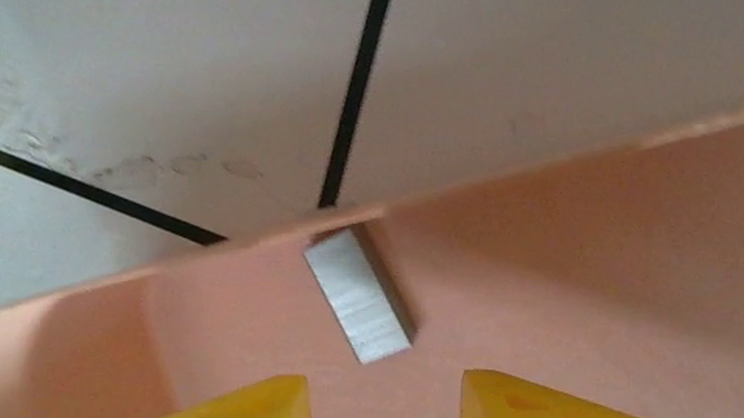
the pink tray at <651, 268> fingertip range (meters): 0.06
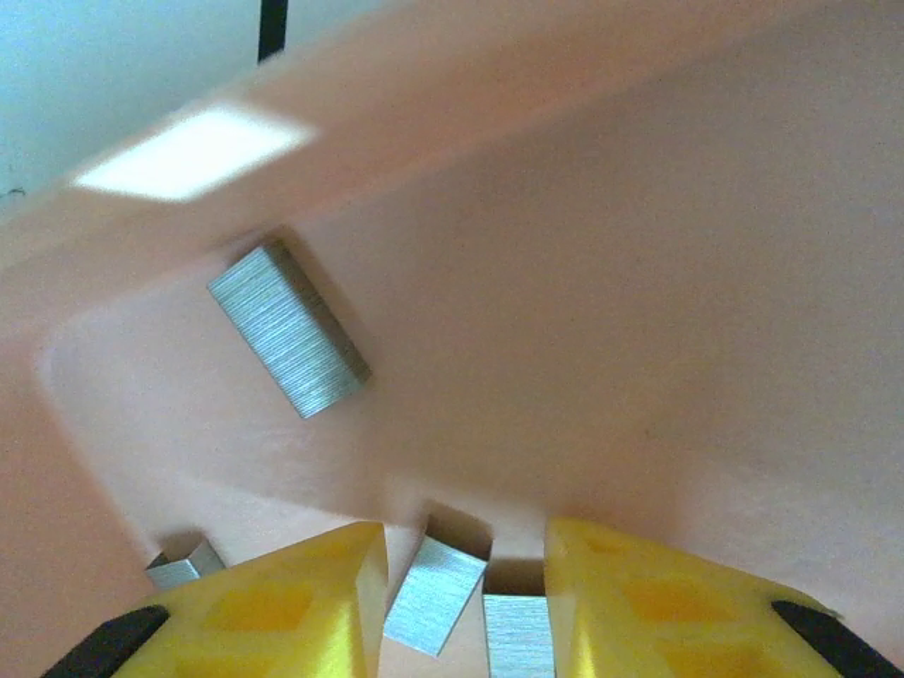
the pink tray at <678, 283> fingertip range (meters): 0.05
